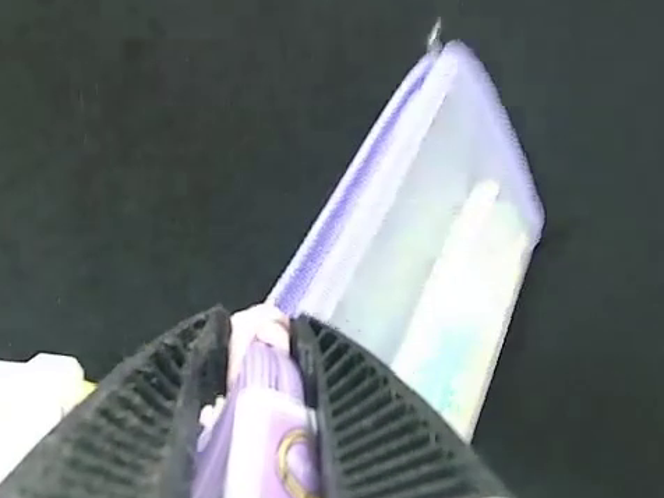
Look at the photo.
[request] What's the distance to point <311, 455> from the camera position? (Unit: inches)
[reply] 4.1 inches
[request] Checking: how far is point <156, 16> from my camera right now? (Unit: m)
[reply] 0.308 meters
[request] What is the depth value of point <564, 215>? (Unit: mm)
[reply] 340 millimeters
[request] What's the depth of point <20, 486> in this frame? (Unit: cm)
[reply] 8.1 centimeters
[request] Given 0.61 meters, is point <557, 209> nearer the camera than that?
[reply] Yep
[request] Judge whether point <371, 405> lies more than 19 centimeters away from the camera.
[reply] Nope
